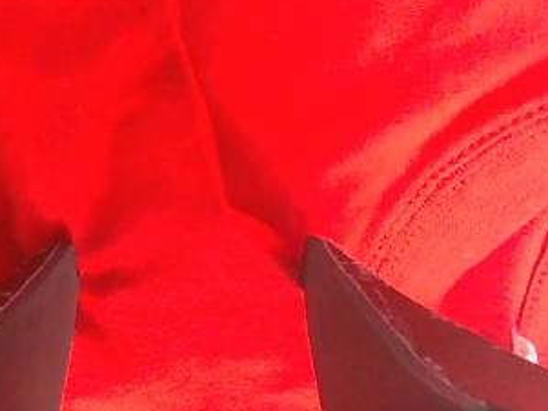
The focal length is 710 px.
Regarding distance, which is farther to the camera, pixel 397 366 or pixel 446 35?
pixel 446 35

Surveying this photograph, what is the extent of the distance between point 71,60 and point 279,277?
6.2 centimetres

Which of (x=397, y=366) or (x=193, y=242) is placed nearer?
(x=397, y=366)

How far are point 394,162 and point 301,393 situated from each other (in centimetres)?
5.9

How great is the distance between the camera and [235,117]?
0.419 ft

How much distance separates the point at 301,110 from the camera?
0.128 m

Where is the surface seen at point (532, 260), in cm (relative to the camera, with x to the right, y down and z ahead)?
(6.0, 1.3, 17.4)

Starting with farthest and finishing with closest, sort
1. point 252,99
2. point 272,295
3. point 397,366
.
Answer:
point 272,295, point 252,99, point 397,366

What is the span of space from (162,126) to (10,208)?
0.109ft

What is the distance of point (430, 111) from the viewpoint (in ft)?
0.450

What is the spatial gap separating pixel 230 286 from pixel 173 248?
0.015 meters

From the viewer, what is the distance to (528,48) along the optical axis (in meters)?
0.137

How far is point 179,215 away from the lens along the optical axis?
136 mm

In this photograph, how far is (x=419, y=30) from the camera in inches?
4.98

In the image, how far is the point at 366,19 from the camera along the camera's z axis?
0.403 feet

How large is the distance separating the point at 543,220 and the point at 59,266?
0.352 feet

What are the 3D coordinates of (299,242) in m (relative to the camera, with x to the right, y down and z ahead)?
(0.005, 0.007, 0.146)

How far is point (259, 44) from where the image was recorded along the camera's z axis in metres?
0.122

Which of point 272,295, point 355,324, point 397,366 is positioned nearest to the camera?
point 397,366

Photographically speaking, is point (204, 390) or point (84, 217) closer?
point (84, 217)

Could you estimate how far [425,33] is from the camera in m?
0.127

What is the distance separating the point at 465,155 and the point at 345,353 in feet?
0.178

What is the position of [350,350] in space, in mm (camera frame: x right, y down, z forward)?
(11, 22, 110)
